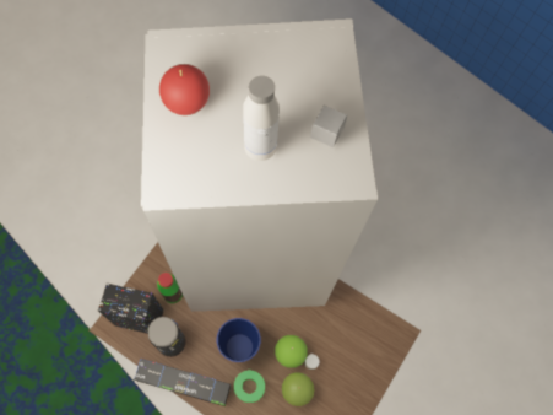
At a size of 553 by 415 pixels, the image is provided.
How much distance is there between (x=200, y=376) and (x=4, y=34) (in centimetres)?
111.2

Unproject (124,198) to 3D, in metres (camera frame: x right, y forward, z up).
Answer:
(-0.377, 1.359, 0.023)

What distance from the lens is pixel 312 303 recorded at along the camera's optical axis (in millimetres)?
1247

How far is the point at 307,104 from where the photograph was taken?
2.583 ft

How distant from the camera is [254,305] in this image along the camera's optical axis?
4.029ft

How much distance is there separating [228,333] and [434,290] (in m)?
0.479

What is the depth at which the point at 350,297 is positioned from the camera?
50.42 inches

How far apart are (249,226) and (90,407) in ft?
4.138

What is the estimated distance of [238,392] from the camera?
1169 millimetres

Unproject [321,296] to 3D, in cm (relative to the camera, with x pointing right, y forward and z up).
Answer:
(9.5, 119.0, -18.9)

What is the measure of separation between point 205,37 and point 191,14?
830 mm

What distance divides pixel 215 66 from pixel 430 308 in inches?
30.37

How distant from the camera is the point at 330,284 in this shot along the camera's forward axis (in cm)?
110.3

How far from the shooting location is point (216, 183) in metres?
0.735

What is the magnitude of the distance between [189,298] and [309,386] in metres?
0.306

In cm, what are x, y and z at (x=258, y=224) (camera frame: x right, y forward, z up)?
(-2.6, 78.5, -2.4)

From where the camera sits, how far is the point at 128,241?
1315mm

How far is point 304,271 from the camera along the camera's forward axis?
101.5 cm
